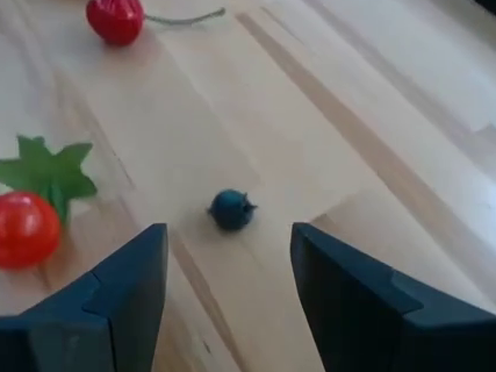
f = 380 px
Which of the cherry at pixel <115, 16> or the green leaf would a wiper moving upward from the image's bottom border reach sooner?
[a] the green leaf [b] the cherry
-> a
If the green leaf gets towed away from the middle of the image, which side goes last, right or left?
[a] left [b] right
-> b
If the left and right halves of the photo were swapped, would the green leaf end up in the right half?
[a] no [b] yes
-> b
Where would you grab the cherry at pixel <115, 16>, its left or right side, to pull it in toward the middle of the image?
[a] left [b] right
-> b
